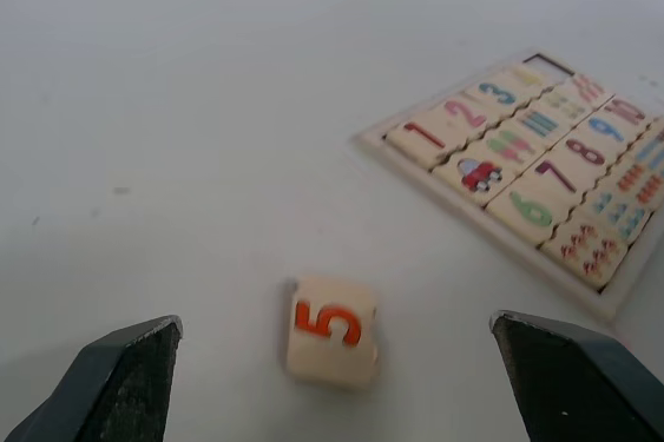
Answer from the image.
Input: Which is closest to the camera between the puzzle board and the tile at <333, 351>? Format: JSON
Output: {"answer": "tile"}
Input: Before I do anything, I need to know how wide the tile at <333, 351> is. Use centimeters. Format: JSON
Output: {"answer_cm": 2.6}
